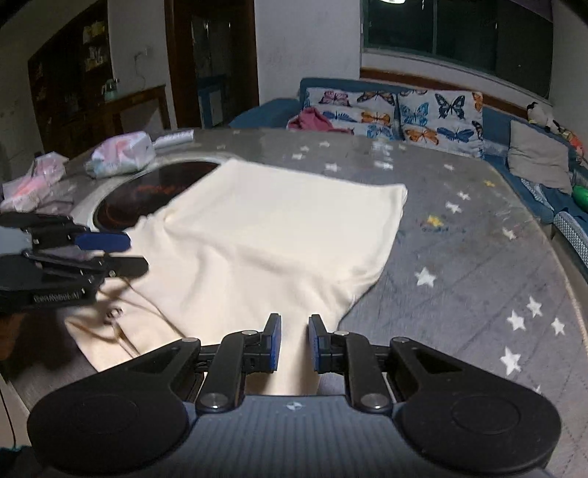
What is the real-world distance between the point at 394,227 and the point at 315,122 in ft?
4.574

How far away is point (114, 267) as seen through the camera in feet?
0.587

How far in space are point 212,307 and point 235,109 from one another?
158.17 inches

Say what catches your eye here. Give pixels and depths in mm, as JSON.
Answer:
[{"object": "drawstring eyelet", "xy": [117, 312], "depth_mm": 180}]

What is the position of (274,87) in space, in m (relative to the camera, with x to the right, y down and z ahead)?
(-0.163, -1.315, 1.851)

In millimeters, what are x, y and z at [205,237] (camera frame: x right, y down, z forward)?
(-85, -16, 246)

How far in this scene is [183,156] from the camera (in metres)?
0.494

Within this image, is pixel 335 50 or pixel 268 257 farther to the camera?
pixel 335 50

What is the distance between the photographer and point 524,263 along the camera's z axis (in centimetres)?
23.0

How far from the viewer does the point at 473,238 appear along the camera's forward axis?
268 millimetres

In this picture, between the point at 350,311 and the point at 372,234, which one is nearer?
the point at 350,311

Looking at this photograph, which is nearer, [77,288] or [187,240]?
[77,288]

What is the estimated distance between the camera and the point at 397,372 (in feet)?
0.232

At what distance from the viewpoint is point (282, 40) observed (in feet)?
5.187

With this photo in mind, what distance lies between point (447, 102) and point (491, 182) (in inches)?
57.06

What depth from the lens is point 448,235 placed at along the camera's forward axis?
0.272m

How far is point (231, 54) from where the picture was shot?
312.5 cm

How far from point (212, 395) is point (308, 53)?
7.158ft
